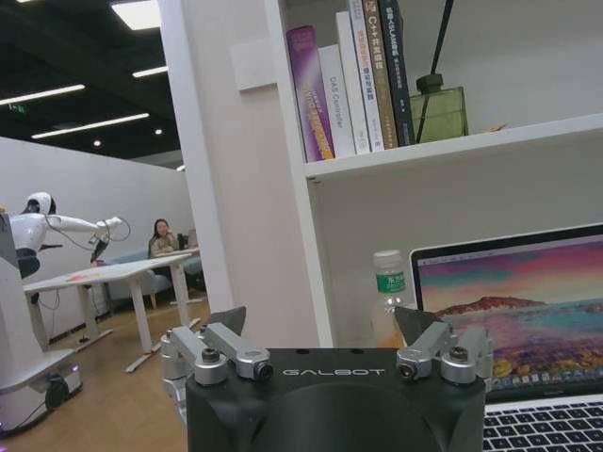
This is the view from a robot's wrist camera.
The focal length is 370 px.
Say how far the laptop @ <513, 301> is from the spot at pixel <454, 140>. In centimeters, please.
21.5 cm
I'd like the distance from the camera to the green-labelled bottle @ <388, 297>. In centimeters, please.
53.4 cm
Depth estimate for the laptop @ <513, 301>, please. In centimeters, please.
44.2 cm
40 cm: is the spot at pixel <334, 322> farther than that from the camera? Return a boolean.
True
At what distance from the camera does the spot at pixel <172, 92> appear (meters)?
0.752 m
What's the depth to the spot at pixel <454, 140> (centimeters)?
48.2 cm
